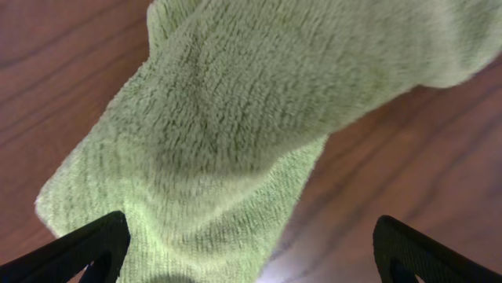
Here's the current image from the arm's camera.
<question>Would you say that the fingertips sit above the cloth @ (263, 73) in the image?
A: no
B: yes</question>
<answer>A</answer>
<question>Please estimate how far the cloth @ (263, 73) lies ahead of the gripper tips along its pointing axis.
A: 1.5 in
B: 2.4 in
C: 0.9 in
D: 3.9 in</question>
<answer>A</answer>
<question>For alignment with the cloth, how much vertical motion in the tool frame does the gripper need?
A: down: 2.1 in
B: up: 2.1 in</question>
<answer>B</answer>
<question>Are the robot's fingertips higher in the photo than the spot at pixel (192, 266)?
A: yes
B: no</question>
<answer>A</answer>
